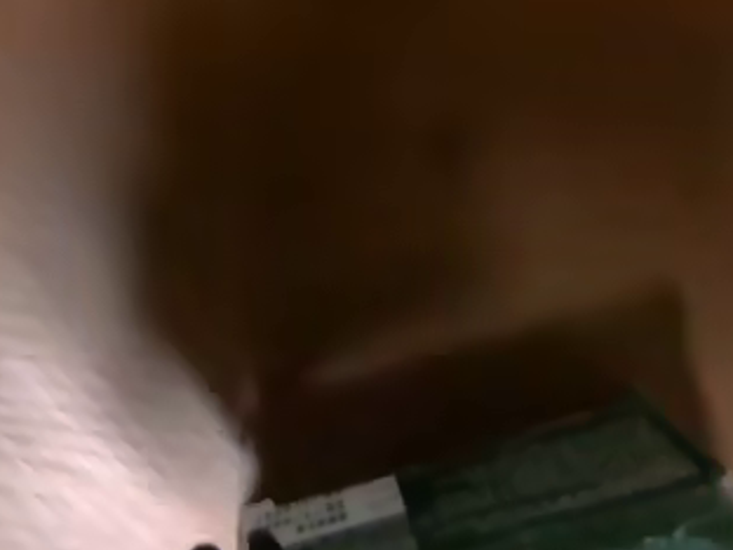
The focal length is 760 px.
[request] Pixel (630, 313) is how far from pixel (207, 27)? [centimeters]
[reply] Approximately 6.9 centimetres.
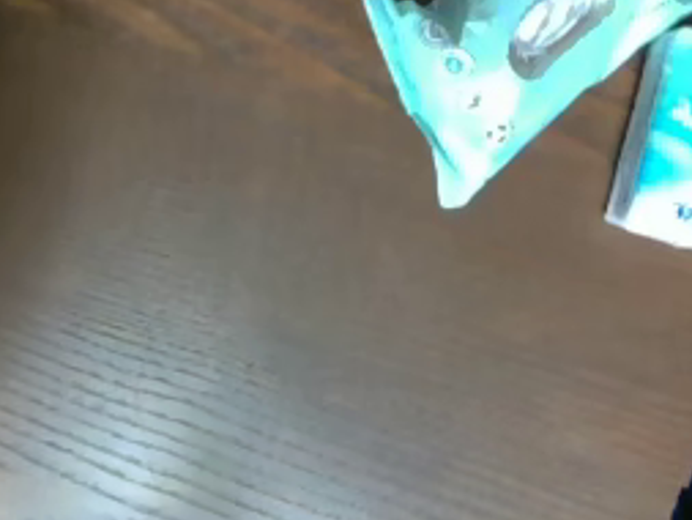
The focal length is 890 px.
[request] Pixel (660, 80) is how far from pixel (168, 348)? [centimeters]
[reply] Approximately 20.6 centimetres.
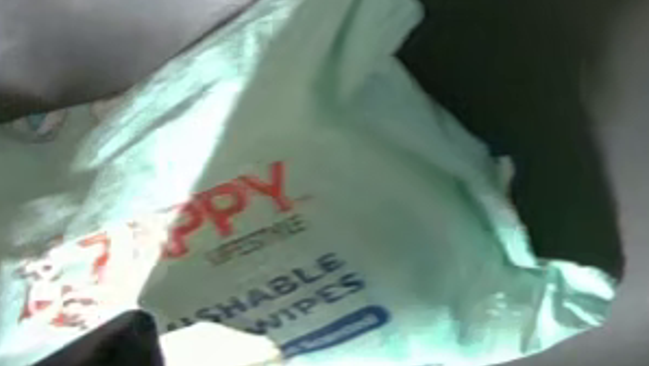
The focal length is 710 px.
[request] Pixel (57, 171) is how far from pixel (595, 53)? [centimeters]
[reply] Approximately 8.5 centimetres.
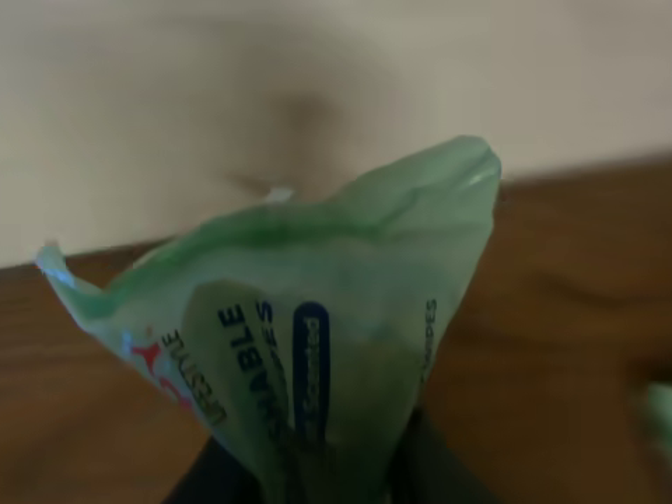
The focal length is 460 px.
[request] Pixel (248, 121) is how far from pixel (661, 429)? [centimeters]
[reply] Approximately 25.9 centimetres.
